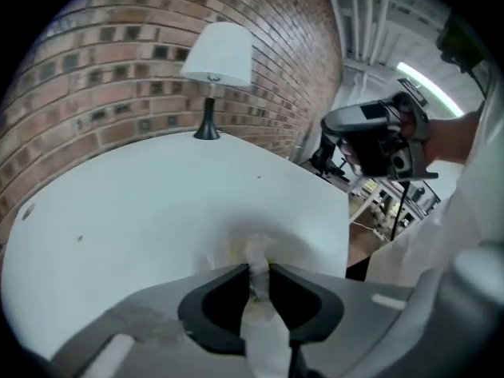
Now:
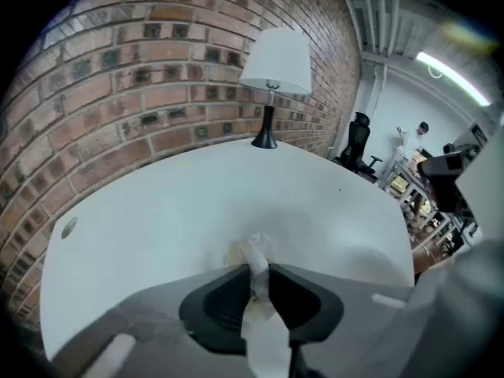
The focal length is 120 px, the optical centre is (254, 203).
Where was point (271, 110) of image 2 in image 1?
[211, 102]
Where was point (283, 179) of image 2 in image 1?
[195, 165]
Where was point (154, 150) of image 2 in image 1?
[102, 143]
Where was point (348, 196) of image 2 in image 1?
[266, 183]
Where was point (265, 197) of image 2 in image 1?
[162, 181]
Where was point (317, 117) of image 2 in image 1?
[284, 115]
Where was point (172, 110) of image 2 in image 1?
[119, 106]
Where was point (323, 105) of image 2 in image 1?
[292, 104]
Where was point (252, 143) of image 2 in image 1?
[195, 135]
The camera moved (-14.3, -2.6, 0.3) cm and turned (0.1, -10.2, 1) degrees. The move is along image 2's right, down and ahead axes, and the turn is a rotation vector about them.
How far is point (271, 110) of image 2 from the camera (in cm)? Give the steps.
Match in image 1: (211, 102)
Lens distortion: too large to triangulate
Estimated depth ~ 33.2 cm
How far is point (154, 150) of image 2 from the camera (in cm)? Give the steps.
Match in image 1: (102, 143)
Lens distortion: too large to triangulate
Estimated depth ~ 26.0 cm
